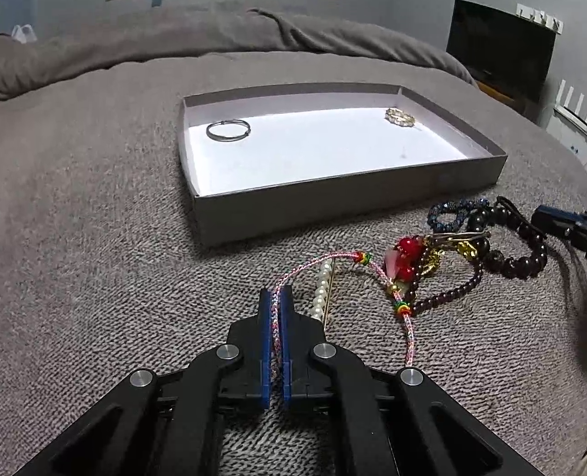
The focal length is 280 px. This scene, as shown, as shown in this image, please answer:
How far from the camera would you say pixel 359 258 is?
0.486 ft

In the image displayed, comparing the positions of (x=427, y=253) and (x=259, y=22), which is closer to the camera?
(x=427, y=253)

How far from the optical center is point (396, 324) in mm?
125

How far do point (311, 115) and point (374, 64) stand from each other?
1.557 ft

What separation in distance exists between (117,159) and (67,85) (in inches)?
19.27

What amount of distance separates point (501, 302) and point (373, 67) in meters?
0.64

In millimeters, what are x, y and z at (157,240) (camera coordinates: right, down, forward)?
(-83, 2, 157)

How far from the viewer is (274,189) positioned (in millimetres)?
141

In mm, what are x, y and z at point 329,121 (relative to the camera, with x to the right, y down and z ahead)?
(41, -130, 294)

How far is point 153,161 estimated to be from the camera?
21.5 cm

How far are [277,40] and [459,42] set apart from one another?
4.616ft

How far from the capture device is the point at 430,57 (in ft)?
2.38

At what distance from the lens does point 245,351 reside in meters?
0.08

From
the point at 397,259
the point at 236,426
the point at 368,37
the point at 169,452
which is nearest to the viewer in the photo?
the point at 169,452

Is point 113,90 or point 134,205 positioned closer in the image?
point 134,205

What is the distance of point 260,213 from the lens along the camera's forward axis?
15.0cm

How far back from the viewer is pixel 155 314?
119 mm

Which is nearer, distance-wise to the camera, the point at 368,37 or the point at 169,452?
the point at 169,452

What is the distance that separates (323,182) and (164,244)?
99 millimetres

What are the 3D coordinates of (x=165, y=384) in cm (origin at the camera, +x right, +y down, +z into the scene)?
(-3.5, 4.1, 6.5)

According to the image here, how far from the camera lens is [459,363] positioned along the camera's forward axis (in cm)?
10.6

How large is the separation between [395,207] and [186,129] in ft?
0.64

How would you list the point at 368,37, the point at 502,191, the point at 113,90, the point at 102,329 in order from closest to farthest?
the point at 102,329
the point at 502,191
the point at 113,90
the point at 368,37
